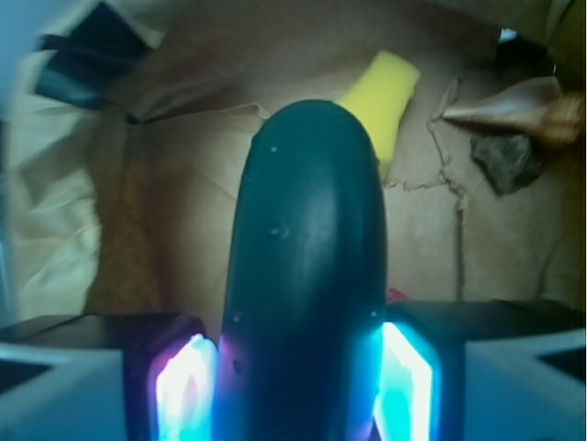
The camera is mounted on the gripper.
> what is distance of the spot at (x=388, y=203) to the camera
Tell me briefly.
In this image, the depth of the spot at (x=388, y=203) is roughly 18.1 cm.
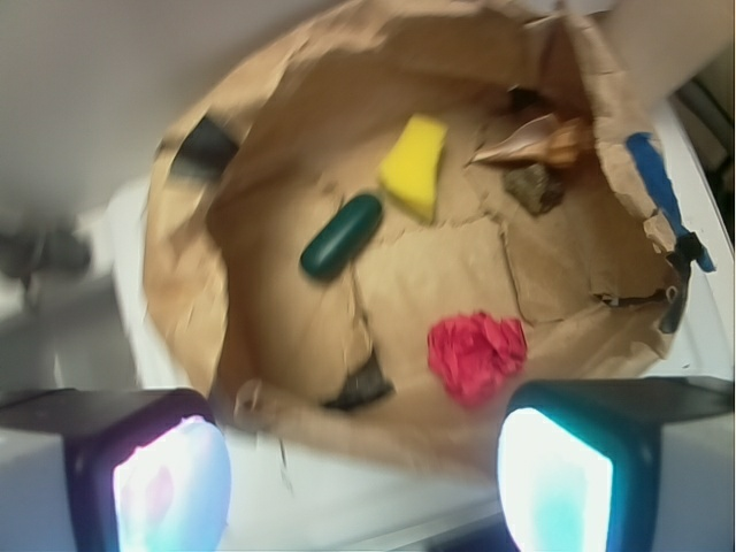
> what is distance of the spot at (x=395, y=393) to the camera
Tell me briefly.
In this image, the depth of the spot at (x=395, y=393) is roughly 25.0 cm.
